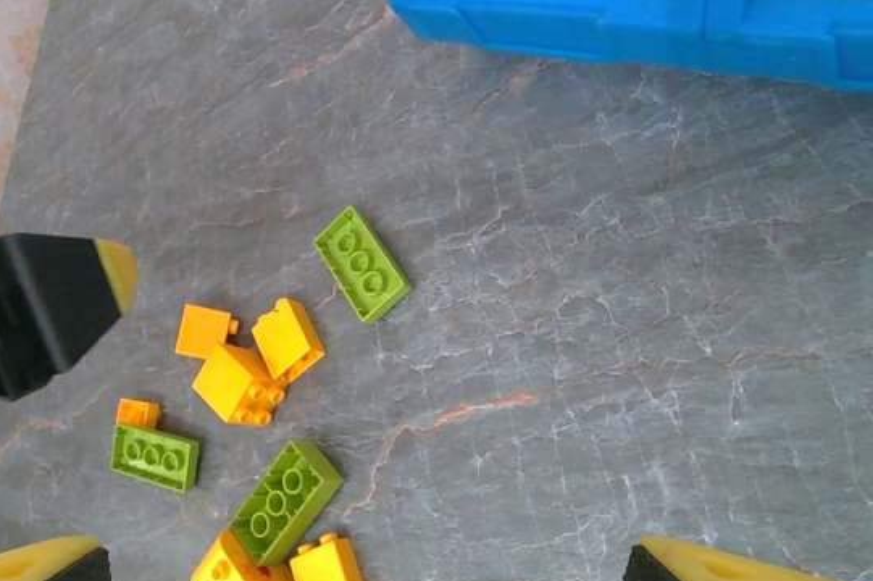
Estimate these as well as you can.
Operator: What's the depth of the blue bin in this frame?
A) 21.6 centimeters
B) 34.0 centimeters
Robot: A
Operator: In three-dimensional space, how far apart are the green lego located at 350,249 and the green brick located at 300,480?
A) 108.5 centimeters
B) 26.5 centimeters
C) 53.6 centimeters
D) 13.1 centimeters
Robot: D
